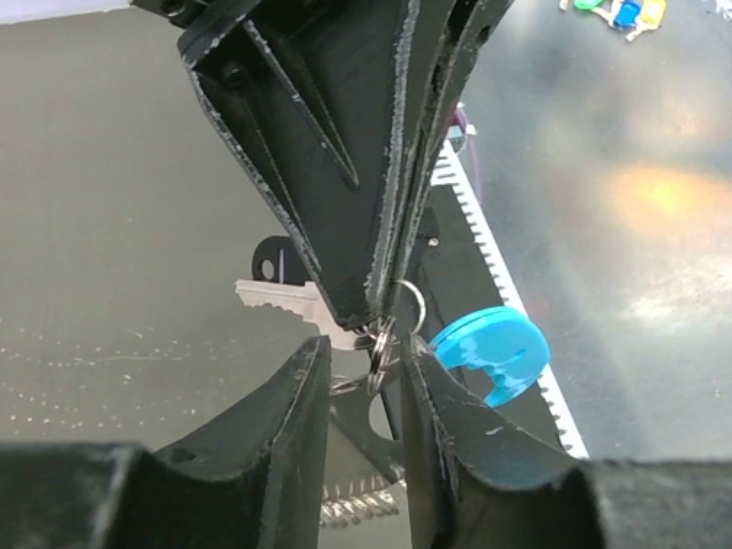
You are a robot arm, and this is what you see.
Of the surface at x=706, y=314 and the surface at x=414, y=70, the one with the larger depth is the surface at x=706, y=314.
The surface at x=259, y=86 has a depth from the camera of 15.4 cm.
Comparing how far the surface at x=249, y=119 and the surface at x=594, y=404 are from the camera, the farther is the surface at x=594, y=404.
The surface at x=291, y=63 is at a depth of 14.3 cm.
